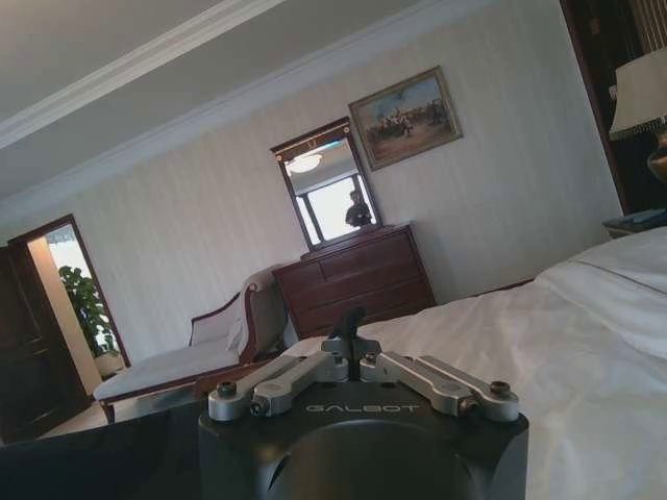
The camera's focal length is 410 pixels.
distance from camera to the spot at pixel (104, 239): 13.7 ft
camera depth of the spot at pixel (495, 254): 11.2 ft
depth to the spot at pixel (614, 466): 1.9 ft
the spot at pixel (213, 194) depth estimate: 12.7 ft
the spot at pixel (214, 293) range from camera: 13.2 ft
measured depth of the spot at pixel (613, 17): 9.3 ft
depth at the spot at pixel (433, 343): 4.0 ft
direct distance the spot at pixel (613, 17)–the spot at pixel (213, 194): 11.2 ft
